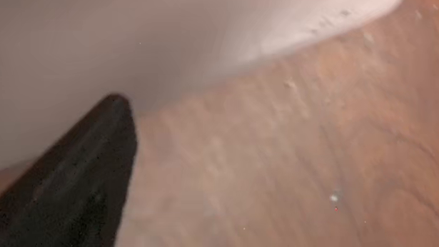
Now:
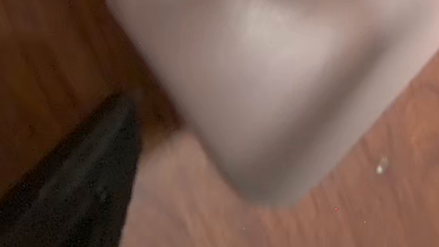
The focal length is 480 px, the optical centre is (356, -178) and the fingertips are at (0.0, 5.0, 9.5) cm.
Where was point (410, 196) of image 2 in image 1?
[367, 222]
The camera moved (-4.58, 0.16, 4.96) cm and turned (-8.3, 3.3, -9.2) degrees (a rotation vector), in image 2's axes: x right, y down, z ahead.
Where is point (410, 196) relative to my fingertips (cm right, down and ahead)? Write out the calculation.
Same point in image 1: (367, 222)
Lens distortion: small
Corrected for the turn = (367, 222) rotated by (8.3, -3.3, 9.2) degrees = (287, 113)
Disparity in x = 287 - 410 = -123 px
Pixels from centre = 287 - 356 = -69 px
Depth = (focal length · move right - pixels from centre · move ahead) / disparity = (480 · (-4.58) - (-69) · 4.96) / (-123) = (-2198.4 - (-342.24)) / (-123) = -1856.16 / (-123) = 15.1 cm
Right of the camera ≈ 1.7 cm
Down from the camera ≈ 11.0 cm
From the fingertips = (right, down, depth) - fingertips = (1.7, 11.0, 15.1) - (0.0, 5.0, 9.5) = (1.7, 6.0, 5.6) cm
Between the fingers? no
